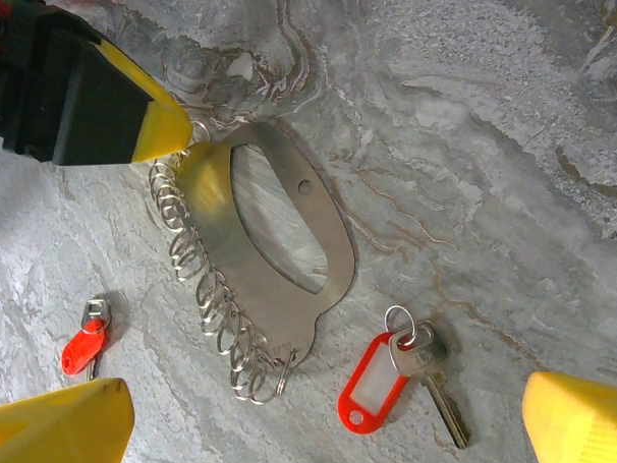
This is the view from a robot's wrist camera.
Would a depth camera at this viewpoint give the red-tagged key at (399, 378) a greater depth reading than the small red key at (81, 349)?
no

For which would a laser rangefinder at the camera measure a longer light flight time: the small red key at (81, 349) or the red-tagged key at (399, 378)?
the small red key

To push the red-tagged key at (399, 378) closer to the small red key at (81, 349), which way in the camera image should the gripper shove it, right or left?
left

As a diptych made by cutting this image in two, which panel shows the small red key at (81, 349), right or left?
left

